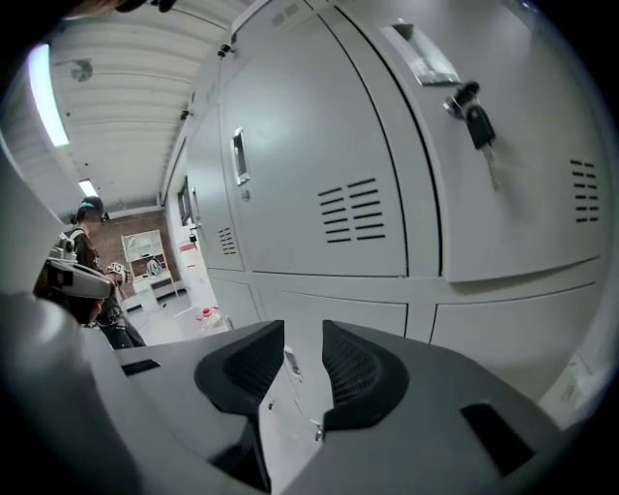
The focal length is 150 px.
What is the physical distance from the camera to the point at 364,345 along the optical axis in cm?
6.8

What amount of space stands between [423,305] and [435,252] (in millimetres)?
60

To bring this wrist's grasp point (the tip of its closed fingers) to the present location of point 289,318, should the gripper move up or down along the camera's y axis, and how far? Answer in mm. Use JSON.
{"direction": "down", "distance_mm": 77}

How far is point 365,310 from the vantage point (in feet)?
0.549

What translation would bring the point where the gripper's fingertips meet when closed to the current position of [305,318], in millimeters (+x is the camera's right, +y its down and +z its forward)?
(3, 65, 125)

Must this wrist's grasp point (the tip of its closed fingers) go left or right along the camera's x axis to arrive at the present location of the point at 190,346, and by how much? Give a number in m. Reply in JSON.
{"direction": "left", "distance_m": 0.047}

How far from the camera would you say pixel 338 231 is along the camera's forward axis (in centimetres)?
16.5

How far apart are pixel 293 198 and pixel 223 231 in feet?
0.734

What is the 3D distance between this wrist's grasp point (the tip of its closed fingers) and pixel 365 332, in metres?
0.050

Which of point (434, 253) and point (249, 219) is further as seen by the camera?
point (249, 219)

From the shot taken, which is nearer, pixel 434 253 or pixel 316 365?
pixel 434 253

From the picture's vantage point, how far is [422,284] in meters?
0.125

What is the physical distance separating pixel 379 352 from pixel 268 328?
0.220 ft

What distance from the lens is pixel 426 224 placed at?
0.113 m

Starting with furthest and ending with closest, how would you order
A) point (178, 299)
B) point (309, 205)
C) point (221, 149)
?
point (178, 299), point (221, 149), point (309, 205)

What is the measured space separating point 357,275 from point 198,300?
5.800 feet

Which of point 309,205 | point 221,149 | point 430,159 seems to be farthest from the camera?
point 221,149

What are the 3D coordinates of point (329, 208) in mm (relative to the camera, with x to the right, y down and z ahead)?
(25, -46, 164)

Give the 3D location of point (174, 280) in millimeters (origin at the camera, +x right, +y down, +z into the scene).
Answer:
(-3673, 898, 3178)

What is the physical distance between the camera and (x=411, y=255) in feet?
0.415

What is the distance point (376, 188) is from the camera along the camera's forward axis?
130mm

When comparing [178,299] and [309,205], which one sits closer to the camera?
[309,205]

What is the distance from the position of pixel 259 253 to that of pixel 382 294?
205 millimetres

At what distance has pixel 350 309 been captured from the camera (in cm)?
17.9

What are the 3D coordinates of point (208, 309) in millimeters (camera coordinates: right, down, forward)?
(-921, 573, 1154)

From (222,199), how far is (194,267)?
150.8 centimetres

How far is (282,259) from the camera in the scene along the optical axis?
22.6cm
